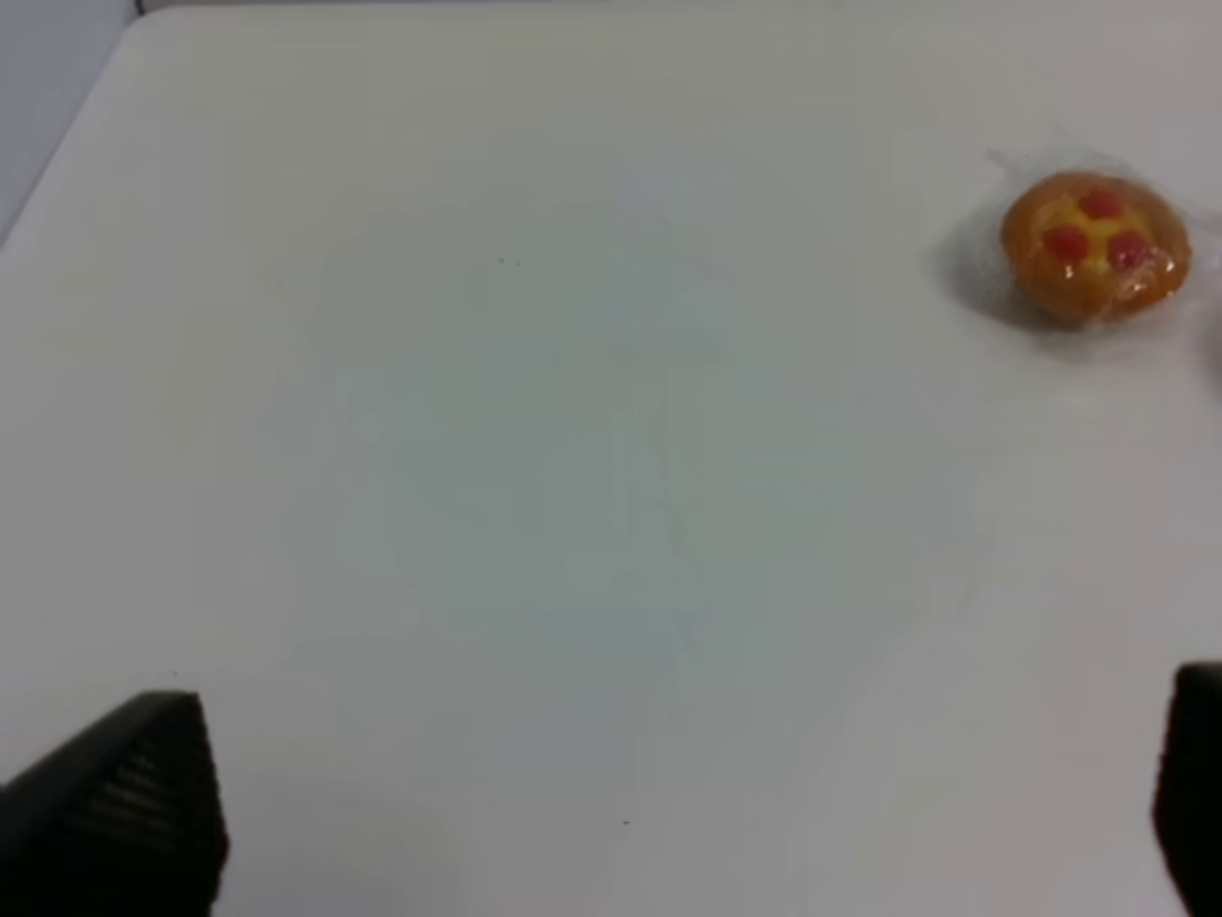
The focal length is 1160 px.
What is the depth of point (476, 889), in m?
0.32
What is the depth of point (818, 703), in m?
0.35
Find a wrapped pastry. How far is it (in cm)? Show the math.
Location: (1098, 249)
Edges: (1013, 275), (1176, 214)
Size in the image = √((1176 - 1013)² + (275 - 214)²) = 174 px
Real size ≈ 6.8 cm
Depth = focal length × real size / size in the image = 1160 × 6.8 / 174 = 45.3 cm
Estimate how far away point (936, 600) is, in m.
0.38
